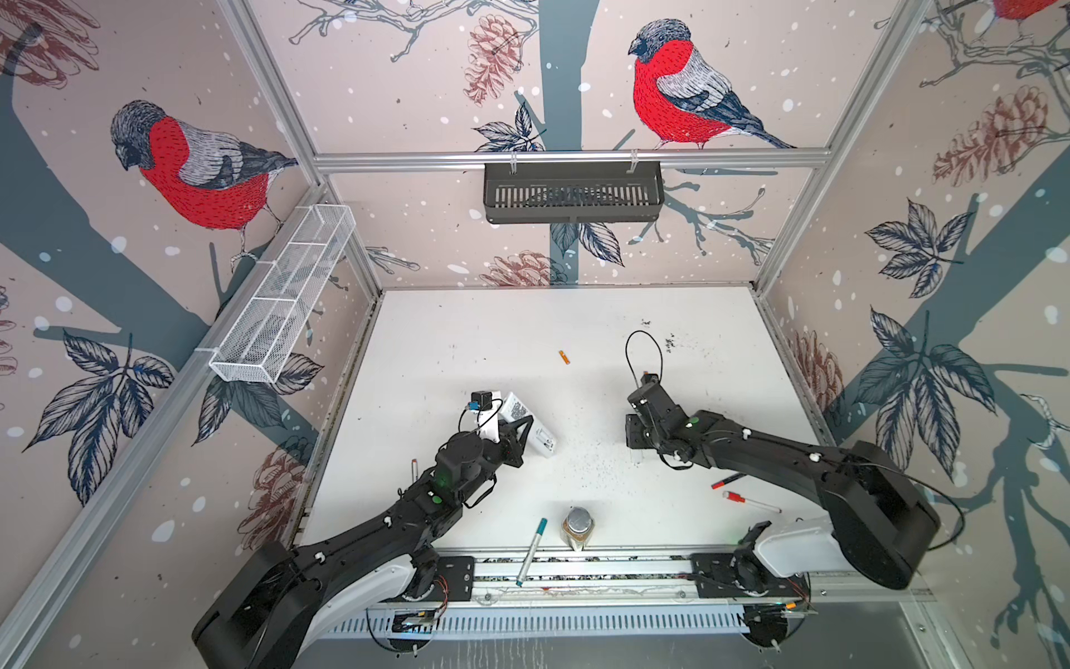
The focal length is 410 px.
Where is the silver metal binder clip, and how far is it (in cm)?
(578, 523), 70.7 cm
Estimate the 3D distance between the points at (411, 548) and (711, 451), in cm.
46.3
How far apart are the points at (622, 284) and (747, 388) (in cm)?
47.6
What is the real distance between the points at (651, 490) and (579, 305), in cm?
55.9
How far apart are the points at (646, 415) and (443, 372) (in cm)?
57.1
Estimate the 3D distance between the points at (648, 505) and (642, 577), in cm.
13.0
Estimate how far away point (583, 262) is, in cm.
124.3
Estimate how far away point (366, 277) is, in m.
1.236
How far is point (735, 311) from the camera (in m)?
1.187
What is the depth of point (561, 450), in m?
0.912
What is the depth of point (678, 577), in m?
0.755
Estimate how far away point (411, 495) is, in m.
0.625
